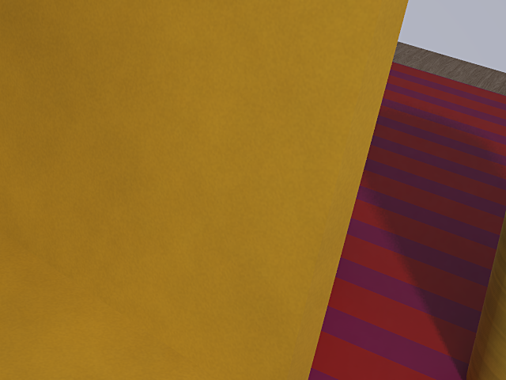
Query: Depth to the spot at pixel (x=152, y=142), please. Use cm. Roughly is fine. Just the number.
Result: 19
Query: Range to the spot at pixel (x=329, y=226), in cm? Roughly is fine. Just the number.
Result: 17
Query: How far is it from the spot at pixel (x=329, y=226) over to the spot at pixel (x=152, y=142), in cm? Roughly is fine. Just the number.
Result: 5
Query: checking depth order, the spot at pixel (x=168, y=105) or the spot at pixel (x=47, y=169) nearer the camera?
Result: spot at pixel (x=168, y=105)
Query: Say the depth of the spot at pixel (x=223, y=95). Use cm. Roughly is fine. Just the number.
Result: 17
Query: how far away is the spot at pixel (x=68, y=347) from the camera in this shot
Use cm. Roughly is fine. Just the number.
Result: 19
Query: The spot at pixel (x=59, y=223) is how far from the camera, in cm? Roughly is fine. Just the number.
Result: 22
